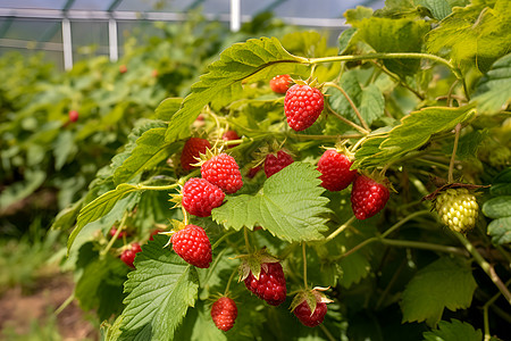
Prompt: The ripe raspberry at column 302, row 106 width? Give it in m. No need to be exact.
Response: 0.02 metres

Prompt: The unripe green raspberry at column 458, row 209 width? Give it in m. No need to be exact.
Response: 0.02 metres

